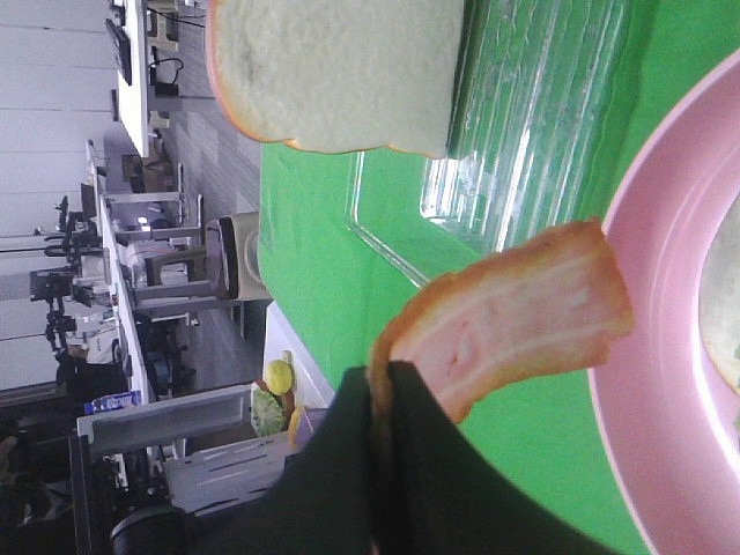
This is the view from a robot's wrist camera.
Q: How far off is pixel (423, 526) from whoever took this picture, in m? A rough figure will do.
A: 0.07 m
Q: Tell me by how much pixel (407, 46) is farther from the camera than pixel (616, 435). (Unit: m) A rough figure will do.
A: 0.09 m
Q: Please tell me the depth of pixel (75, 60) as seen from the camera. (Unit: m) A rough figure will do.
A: 4.21 m
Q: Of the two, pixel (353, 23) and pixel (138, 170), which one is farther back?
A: Pixel (138, 170)
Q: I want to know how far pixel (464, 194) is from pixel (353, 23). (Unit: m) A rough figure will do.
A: 0.11 m
